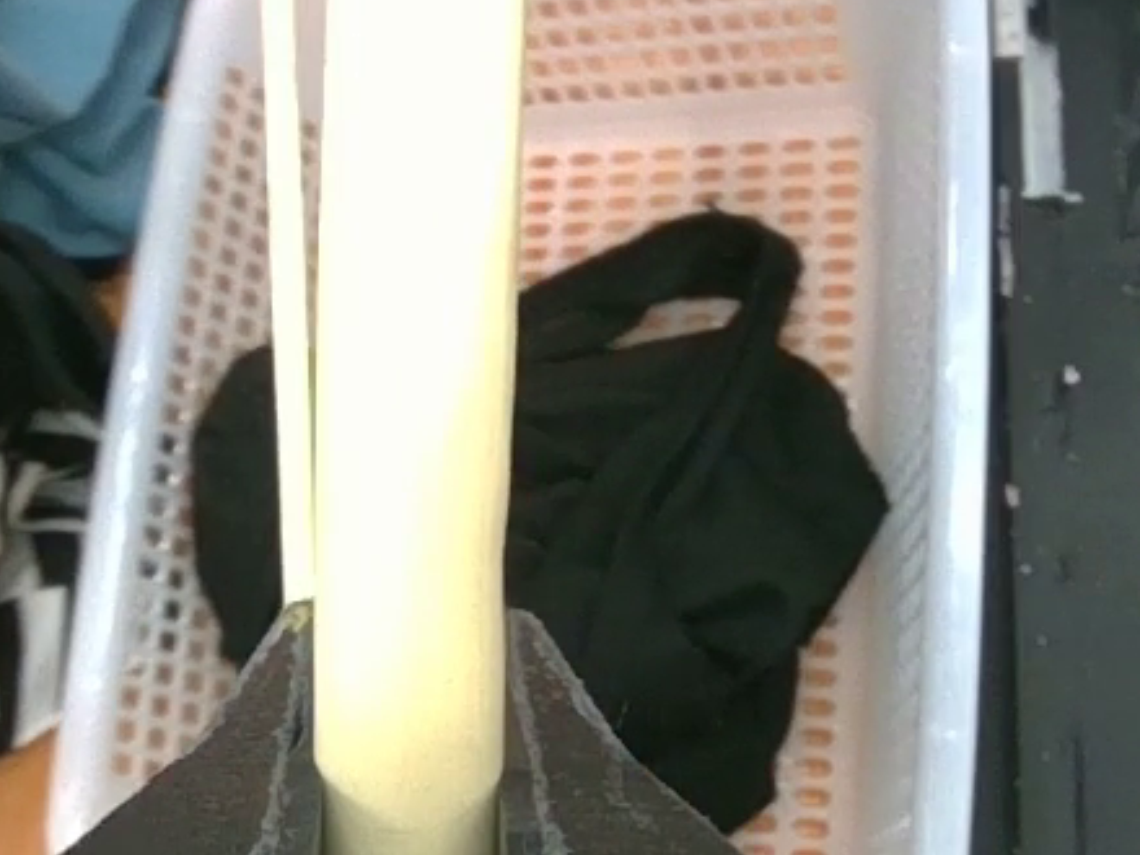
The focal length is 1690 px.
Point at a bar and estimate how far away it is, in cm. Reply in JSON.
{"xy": [426, 81], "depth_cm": 11.2}
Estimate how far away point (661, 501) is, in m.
0.500
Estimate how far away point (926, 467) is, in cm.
46.7
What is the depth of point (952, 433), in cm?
45.3
